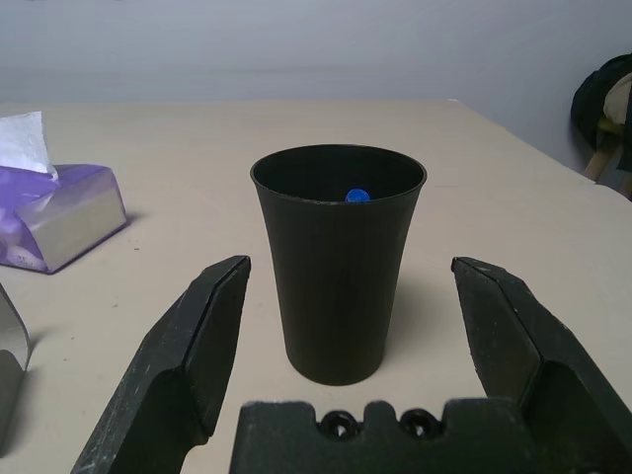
Query: Need depth of the surface at (35, 23) from the camera. (Unit: inches)
Result: 47.6
Query: How far off is the surface at (35, 23) from the surface at (548, 278) in inches?
Result: 61.2
Query: Which is nearer in depth, the surface at (492, 377) or the surface at (262, 327)?
Result: surface at (492, 377)
